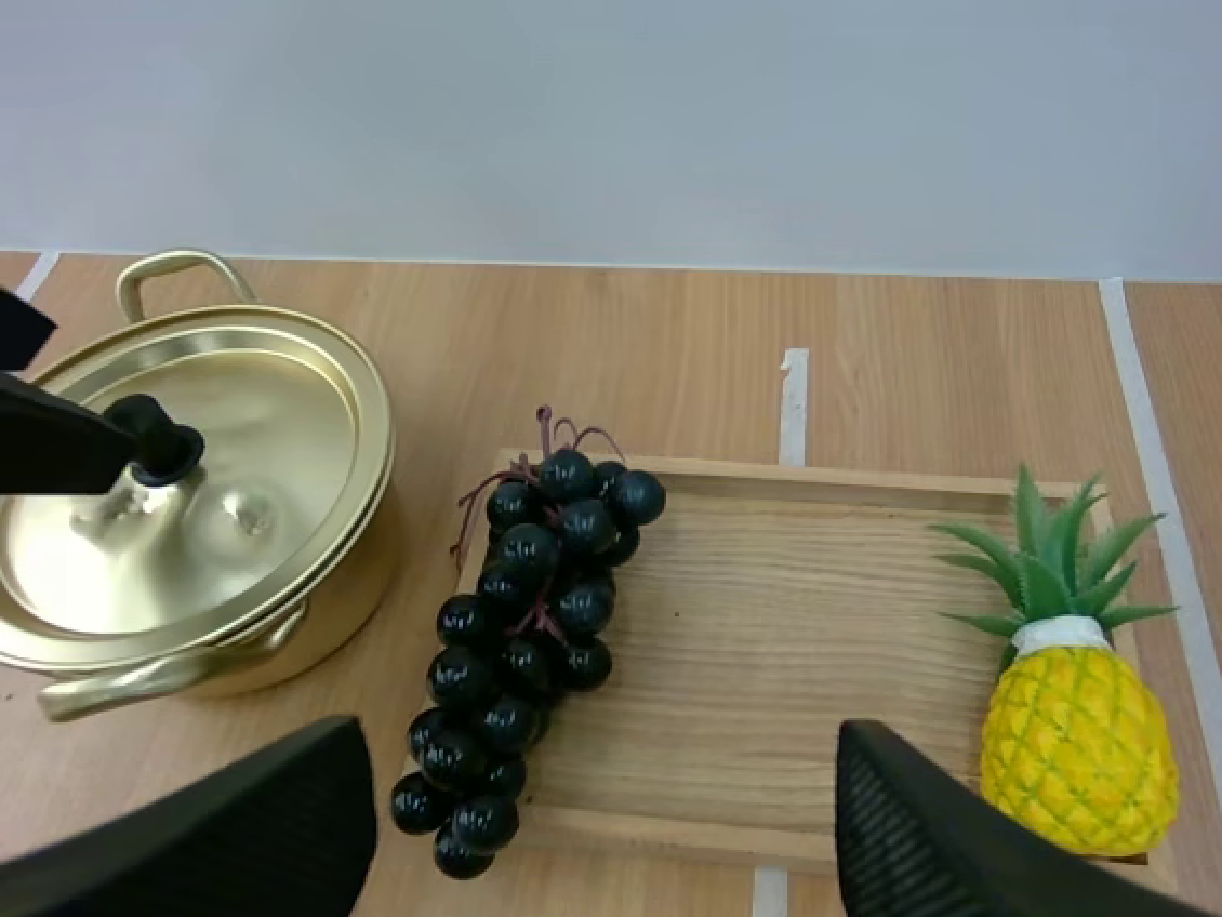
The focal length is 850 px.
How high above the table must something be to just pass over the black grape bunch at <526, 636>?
Its top is 7.0 cm up.
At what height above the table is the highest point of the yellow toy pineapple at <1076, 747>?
Its top is 7.1 cm up.
